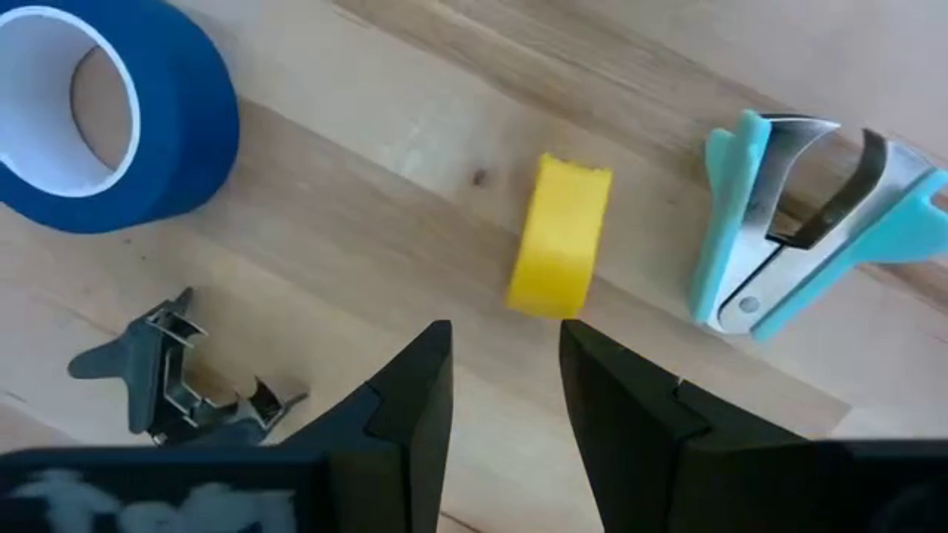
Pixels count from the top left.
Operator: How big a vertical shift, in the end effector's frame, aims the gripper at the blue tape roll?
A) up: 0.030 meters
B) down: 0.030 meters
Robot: A
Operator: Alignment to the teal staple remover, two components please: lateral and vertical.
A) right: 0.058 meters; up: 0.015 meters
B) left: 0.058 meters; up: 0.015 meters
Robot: A
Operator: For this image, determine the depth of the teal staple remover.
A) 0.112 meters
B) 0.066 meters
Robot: A
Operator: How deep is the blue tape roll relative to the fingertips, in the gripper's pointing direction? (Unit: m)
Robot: 0.018 meters
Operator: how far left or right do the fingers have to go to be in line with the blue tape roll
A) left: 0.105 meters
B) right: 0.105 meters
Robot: A
